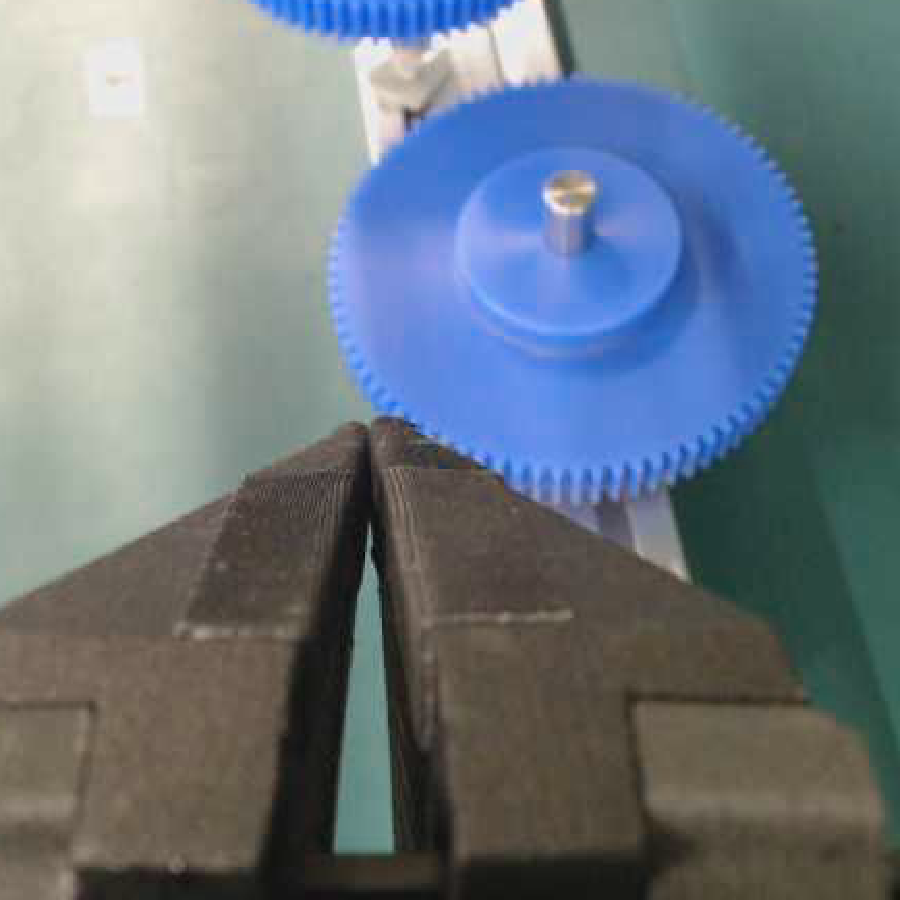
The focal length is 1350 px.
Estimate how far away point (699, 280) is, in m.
0.329
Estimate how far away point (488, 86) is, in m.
0.399
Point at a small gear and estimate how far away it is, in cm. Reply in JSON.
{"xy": [573, 272], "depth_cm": 32.2}
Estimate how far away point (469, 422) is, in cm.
32.1
